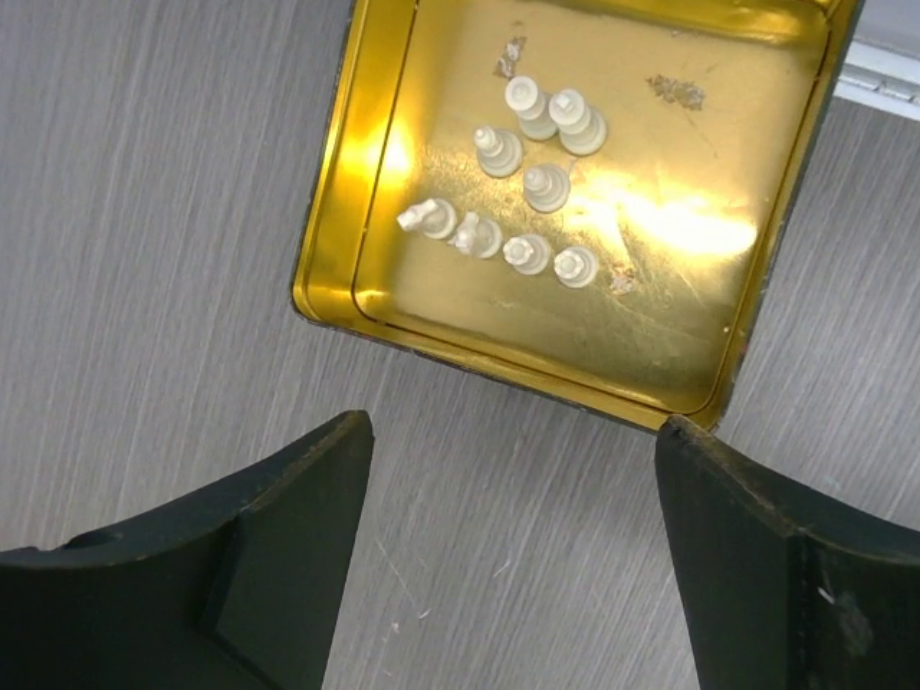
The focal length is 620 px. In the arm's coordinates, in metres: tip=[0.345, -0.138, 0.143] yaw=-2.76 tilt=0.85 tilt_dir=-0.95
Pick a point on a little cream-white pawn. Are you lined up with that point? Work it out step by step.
Little cream-white pawn: at (429, 216)
Spot straight below the gripper: (590, 377)
Error right in the picture ≈ -0.063 m
Error up in the picture ≈ 0.068 m
Picture right, in the arm's axes = (cos(yaw), sin(yaw)) = (cos(-2.76), sin(-2.76)) = (-0.928, -0.372)
Picture up, in the arm's axes = (-sin(yaw), cos(yaw)) = (0.372, -0.928)
Move = error right × picture right + error up × picture up = -0.063 × (-0.928, -0.372) + 0.068 × (0.372, -0.928) = (0.084, -0.040) m
New position = tip + move = (0.345, -0.138) + (0.084, -0.040) = (0.429, -0.178) m
Distance to move = √(0.084² + (-0.040)²) = 0.093 m
Lined up (within 0.02 m)? 0.093 ≥ 0.02, so no
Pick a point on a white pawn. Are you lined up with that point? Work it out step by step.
White pawn: at (496, 144)
Spot straight below the gripper: (590, 377)
Error right in the picture ≈ -0.034 m
Error up in the picture ≈ 0.095 m
Picture right, in the arm's axes = (cos(yaw), sin(yaw)) = (cos(-2.76), sin(-2.76)) = (-0.928, -0.372)
Picture up, in the arm's axes = (-sin(yaw), cos(yaw)) = (0.372, -0.928)
Move = error right × picture right + error up × picture up = -0.034 × (-0.928, -0.372) + 0.095 × (0.372, -0.928) = (0.067, -0.076) m
New position = tip + move = (0.345, -0.138) + (0.067, -0.076) = (0.412, -0.214) m
Distance to move = √(0.067² + (-0.076)²) = 0.101 m
Lined up (within 0.02 m)? 0.101 ≥ 0.02, so no
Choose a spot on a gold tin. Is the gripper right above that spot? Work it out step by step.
Gold tin: at (705, 75)
Spot straight below the gripper: (590, 377)
Error right in the picture ≈ 0.047 m
Error up in the picture ≈ 0.122 m
Picture right, in the arm's axes = (cos(yaw), sin(yaw)) = (cos(-2.76), sin(-2.76)) = (-0.928, -0.372)
Picture up, in the arm's axes = (-sin(yaw), cos(yaw)) = (0.372, -0.928)
Move = error right × picture right + error up × picture up = 0.047 × (-0.928, -0.372) + 0.122 × (0.372, -0.928) = (0.002, -0.131) m
New position = tip + move = (0.345, -0.138) + (0.002, -0.131) = (0.347, -0.269) m
Distance to move = √(0.002² + (-0.131)²) = 0.131 m
Lined up (within 0.02 m)? 0.131 ≥ 0.02, so no
